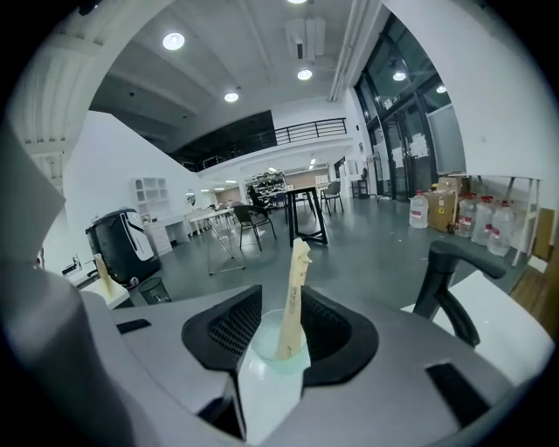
3D dist the point at [316, 134] to the point at [179, 147]: 7.49 m
the point at [181, 226] depth from viewpoint: 3.15 m
larger camera distance the point at [165, 209] or the point at [265, 116]: the point at [265, 116]
